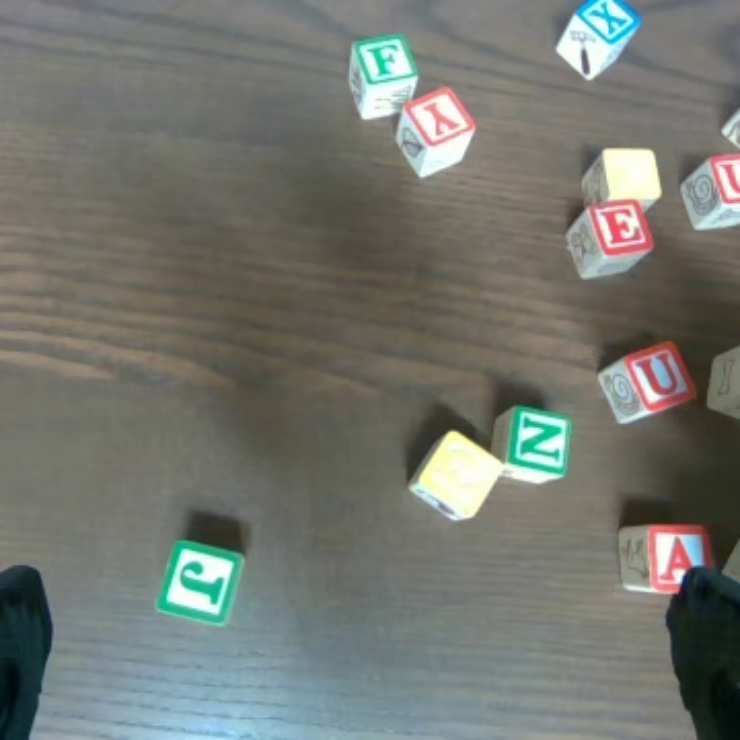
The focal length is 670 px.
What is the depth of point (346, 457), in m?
0.336
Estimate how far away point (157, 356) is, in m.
0.340
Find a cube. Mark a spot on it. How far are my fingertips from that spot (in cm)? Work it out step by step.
Where the fingertips would meet: at (348, 607), depth ≈ 9.5 cm
Cube: at (726, 188), depth ≈ 36.5 cm
Forward = object depth − fingertip depth = 36.5 − 9.5 = 27.0 cm
Right of the fingertips ≈ 20.6 cm
Down from the fingertips ≈ -13.5 cm
Total distance = √(forward² + right² + down²) = √(27.0² + 20.6² + (-13.5)²) = 36.5 cm
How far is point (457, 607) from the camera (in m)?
0.321
